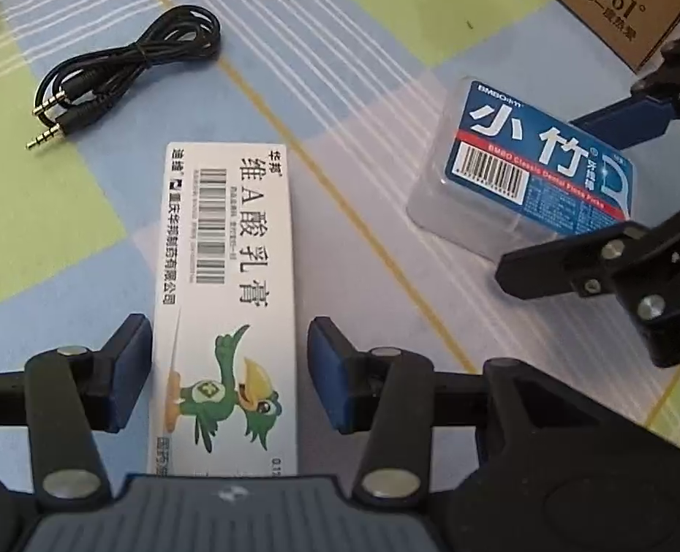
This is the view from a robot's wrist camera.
between the point at (488, 42) and the point at (215, 146) which is further from camera
the point at (488, 42)
In terms of distance to the camera, which is greater: the point at (346, 54) or the point at (164, 303)?
the point at (346, 54)
Is the separation between the point at (17, 430) and the camera under 20 centimeters? (Y/N)
Y
please estimate depth for the point at (181, 258)
14.6 centimeters
